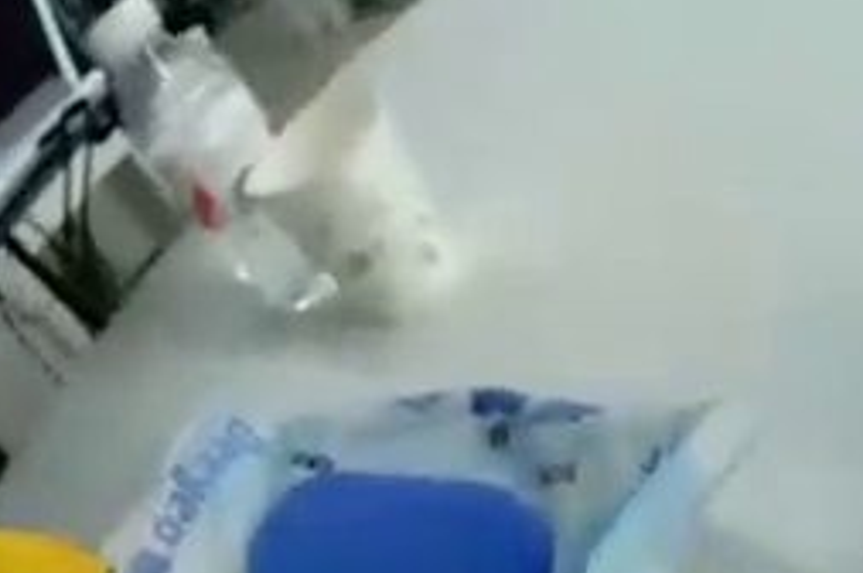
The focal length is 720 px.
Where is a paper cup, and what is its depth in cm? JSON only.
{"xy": [335, 179], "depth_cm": 25.6}
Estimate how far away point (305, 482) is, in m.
0.217
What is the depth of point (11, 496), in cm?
38.8
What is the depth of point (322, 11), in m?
3.650
